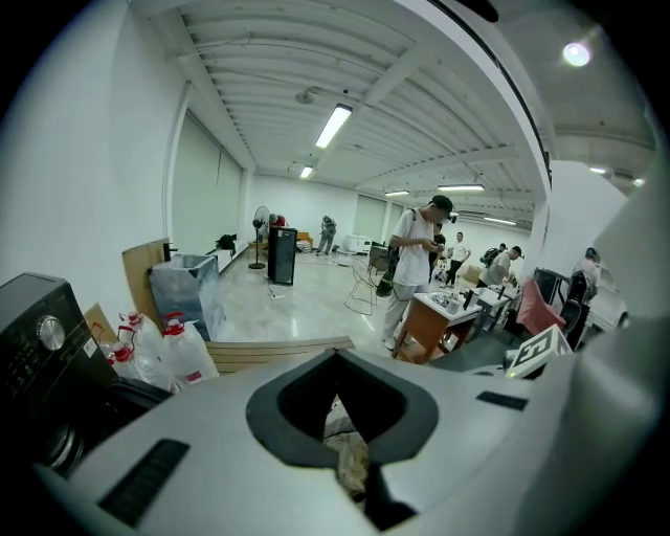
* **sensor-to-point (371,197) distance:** 5.75 metres.
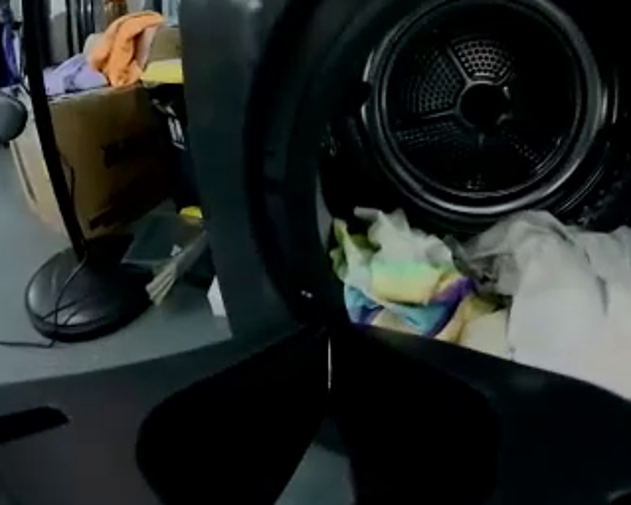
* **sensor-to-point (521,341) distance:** 0.24 metres.
